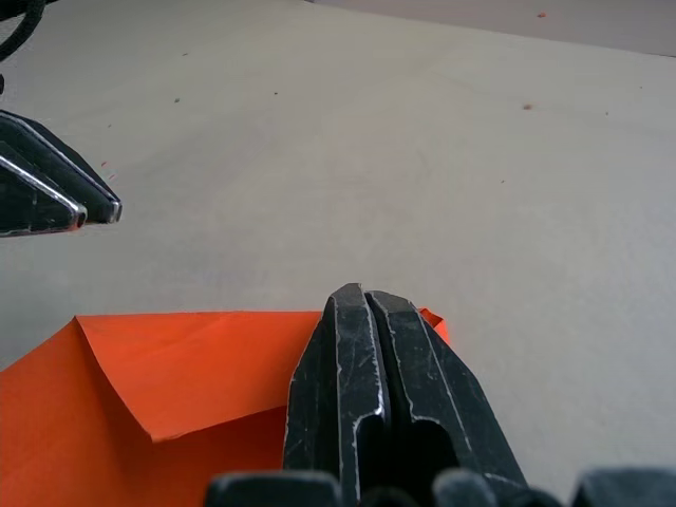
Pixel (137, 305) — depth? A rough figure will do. Depth: 14 centimetres.
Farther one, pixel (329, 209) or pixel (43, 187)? Farther: pixel (329, 209)
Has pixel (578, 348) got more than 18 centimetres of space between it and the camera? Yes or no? No
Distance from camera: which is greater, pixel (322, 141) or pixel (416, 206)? Pixel (322, 141), I'd say.
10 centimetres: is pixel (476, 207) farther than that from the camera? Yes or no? Yes
